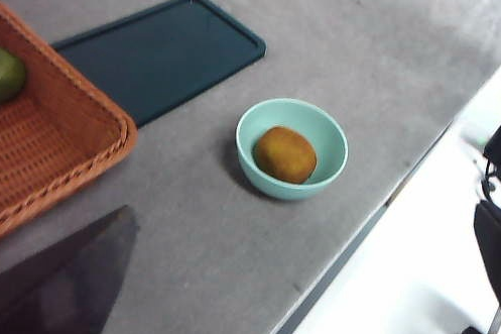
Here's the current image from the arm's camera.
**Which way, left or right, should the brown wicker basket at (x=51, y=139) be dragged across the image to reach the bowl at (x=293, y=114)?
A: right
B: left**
A

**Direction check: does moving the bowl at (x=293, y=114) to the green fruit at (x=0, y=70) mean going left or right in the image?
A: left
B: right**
A

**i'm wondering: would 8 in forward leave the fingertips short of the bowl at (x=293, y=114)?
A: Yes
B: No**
A

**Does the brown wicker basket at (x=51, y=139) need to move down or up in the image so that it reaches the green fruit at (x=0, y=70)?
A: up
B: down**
A

